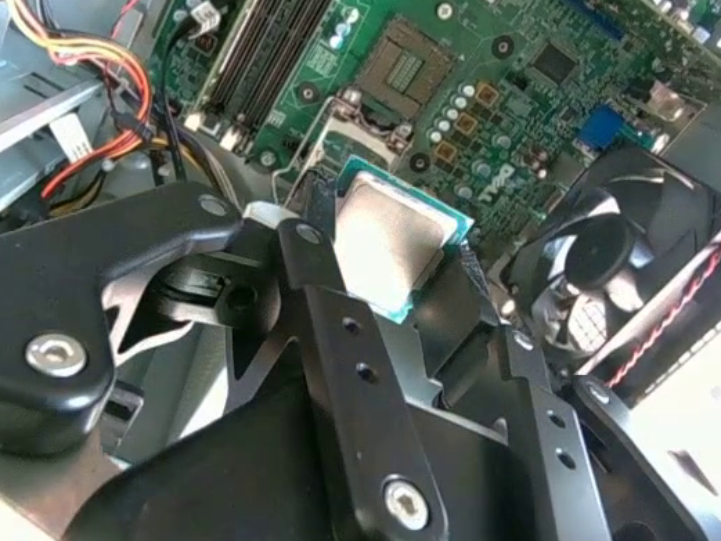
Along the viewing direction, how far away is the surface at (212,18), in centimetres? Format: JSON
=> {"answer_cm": 26.0}
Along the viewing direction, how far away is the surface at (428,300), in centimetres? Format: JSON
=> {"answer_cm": 15.0}
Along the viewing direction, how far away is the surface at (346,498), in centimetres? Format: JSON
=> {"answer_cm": 6.1}
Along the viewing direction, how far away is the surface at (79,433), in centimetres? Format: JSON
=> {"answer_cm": 6.4}
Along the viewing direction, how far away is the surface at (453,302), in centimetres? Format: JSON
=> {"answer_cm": 14.0}
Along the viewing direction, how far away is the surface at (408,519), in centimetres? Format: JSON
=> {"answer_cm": 6.2}
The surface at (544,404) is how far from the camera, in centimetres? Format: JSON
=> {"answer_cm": 9.7}
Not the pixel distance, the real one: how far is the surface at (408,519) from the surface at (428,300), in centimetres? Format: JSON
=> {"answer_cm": 9.1}
